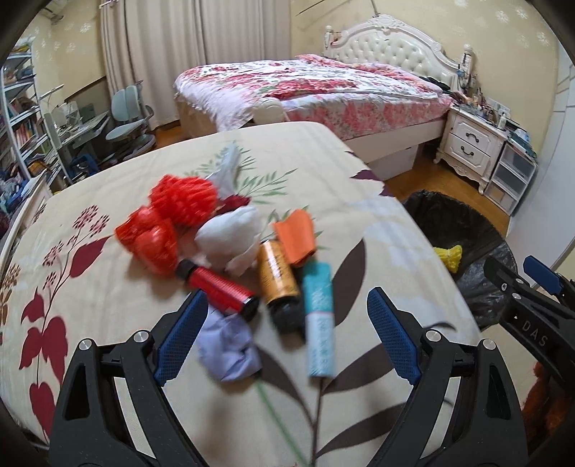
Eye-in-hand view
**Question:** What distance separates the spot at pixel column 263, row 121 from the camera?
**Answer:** I'd estimate 571 millimetres.

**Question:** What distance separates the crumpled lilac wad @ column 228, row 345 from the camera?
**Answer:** I'd estimate 122 millimetres.

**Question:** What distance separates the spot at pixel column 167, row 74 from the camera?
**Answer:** I'd estimate 1841 millimetres.

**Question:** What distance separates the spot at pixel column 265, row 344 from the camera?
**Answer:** I'd estimate 138 millimetres.

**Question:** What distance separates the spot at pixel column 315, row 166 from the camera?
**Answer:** I'd estimate 290 millimetres.

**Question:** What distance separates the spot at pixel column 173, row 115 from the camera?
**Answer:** I'd estimate 2259 millimetres.

